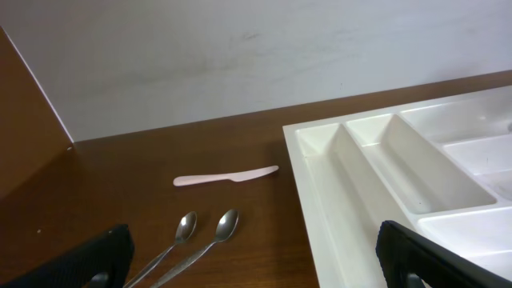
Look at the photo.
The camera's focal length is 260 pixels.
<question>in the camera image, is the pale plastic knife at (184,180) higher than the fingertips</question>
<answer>Yes.</answer>
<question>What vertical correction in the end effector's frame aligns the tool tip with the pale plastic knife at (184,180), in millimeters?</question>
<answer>It's 172 millimeters down in the gripper's frame.</answer>
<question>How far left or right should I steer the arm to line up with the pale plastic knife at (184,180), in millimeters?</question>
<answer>About 121 millimeters to the left.</answer>
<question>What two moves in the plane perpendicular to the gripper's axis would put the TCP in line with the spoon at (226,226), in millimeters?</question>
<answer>It's 36 millimeters to the left and 155 millimeters down in the gripper's frame.</answer>
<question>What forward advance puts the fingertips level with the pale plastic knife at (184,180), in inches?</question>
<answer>It's 11.5 inches.</answer>
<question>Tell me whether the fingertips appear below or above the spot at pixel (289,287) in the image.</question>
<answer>The fingertips appear above the spot at pixel (289,287) in the image.</answer>
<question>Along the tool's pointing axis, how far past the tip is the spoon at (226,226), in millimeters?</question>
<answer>Something like 167 millimeters.</answer>
